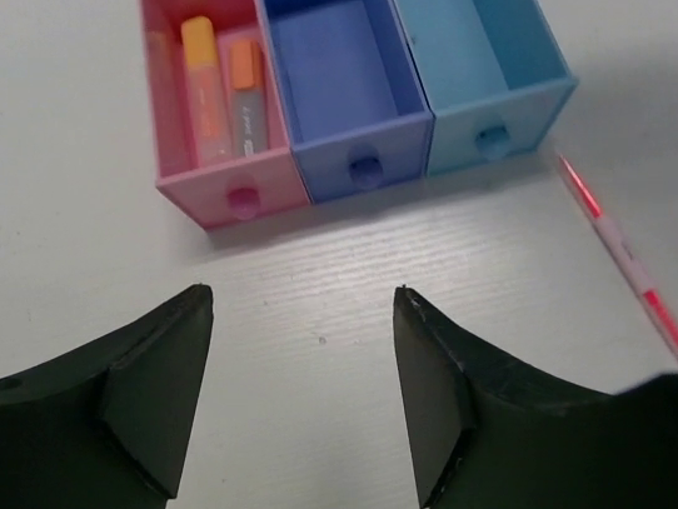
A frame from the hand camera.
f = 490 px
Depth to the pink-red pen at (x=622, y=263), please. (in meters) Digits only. 0.290
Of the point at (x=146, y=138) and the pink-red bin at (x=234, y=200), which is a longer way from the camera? point at (x=146, y=138)
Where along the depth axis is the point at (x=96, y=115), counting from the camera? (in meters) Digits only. 0.360
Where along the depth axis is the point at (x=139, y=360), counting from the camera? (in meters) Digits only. 0.092
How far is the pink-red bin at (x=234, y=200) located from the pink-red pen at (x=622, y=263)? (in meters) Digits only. 0.228
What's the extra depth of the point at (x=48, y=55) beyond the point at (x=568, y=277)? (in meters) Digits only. 0.091
